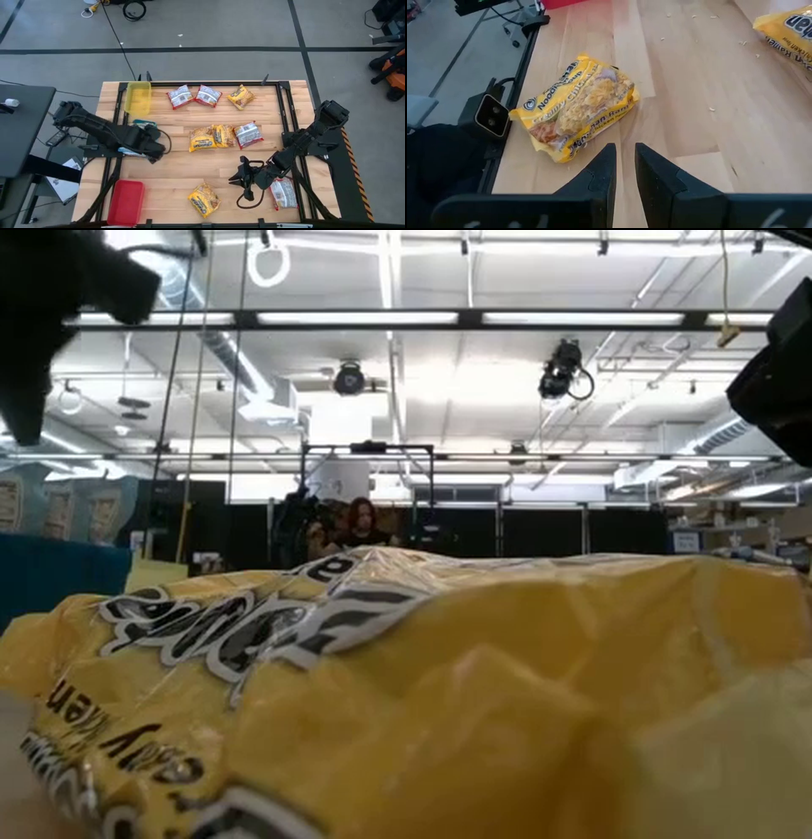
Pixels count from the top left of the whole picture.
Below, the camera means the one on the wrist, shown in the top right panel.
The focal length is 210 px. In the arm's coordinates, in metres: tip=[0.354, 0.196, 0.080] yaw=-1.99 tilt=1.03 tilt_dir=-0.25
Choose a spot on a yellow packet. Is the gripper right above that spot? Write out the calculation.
Yellow packet: at (575, 107)
Where the gripper would land: (649, 198)
Offset right in the image ≈ -0.062 m
Offset up in the image ≈ 0.082 m
Image right, in the arm's axes = (cos(yaw), sin(yaw)) = (cos(-1.99), sin(-1.99)) = (-0.407, -0.913)
Image up, in the arm's axes = (-sin(yaw), cos(yaw)) = (0.913, -0.407)
Move = offset right × image right + offset up × image up = -0.062 × (-0.407, -0.913) + 0.082 × (0.913, -0.407) = (0.100, 0.023) m
Target = tip + move = (0.354, 0.196) + (0.100, 0.023) = (0.454, 0.219) m
Distance to move = √(0.100² + 0.023²) = 0.103 m
Lined up (within 0.02 m)? 0.103 ≥ 0.02, so no
